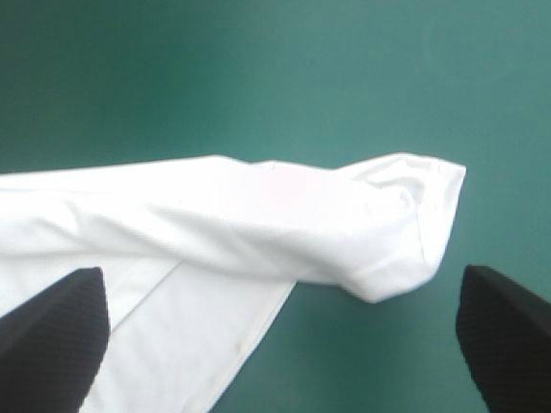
less depth (the surface at (171, 202) vs the surface at (34, 167)): the surface at (171, 202)
the surface at (216, 67) camera depth: 33.5 centimeters
the surface at (354, 74) camera range: 32.1 centimeters
